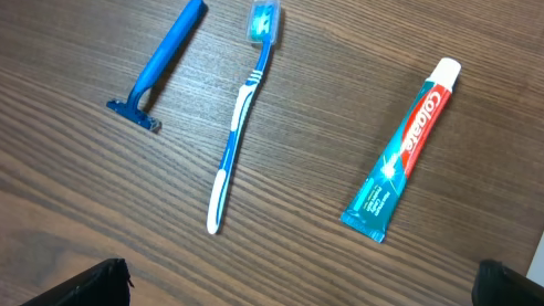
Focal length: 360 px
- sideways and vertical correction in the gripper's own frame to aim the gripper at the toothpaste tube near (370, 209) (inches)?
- right: 2.0in / down: 3.3in
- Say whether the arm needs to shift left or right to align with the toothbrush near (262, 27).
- left
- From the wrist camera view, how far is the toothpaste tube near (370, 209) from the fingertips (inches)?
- about 6.9in
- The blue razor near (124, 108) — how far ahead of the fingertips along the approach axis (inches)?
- about 7.6in
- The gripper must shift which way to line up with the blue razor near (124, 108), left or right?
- left
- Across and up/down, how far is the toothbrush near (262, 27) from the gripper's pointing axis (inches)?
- left: 1.2in / up: 1.4in
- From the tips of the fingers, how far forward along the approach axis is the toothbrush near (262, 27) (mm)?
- about 215mm
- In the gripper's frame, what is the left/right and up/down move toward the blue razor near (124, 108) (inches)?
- left: 5.5in / down: 0.8in
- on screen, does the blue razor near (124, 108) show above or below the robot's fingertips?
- above
